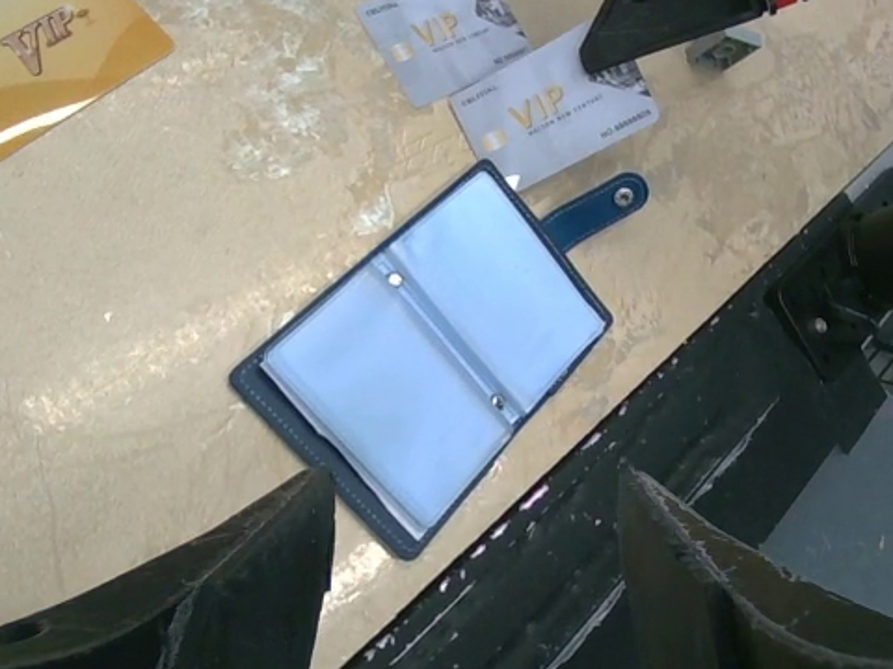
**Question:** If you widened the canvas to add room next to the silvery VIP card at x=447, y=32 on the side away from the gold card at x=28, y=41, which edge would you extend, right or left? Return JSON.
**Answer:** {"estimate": "right"}

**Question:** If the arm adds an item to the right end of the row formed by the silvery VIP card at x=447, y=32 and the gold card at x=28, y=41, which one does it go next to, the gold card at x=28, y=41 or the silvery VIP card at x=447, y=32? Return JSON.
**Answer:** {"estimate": "the silvery VIP card"}

